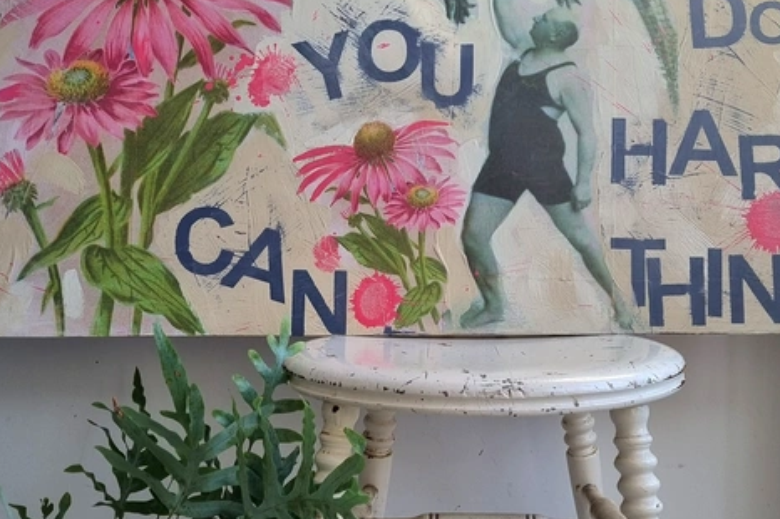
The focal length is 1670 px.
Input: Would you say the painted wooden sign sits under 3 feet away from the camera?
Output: no
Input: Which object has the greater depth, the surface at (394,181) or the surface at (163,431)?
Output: the surface at (394,181)
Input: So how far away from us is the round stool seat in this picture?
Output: around 4.7 feet
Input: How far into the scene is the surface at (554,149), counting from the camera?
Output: around 5.7 feet
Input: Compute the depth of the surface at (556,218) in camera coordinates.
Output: around 5.7 feet
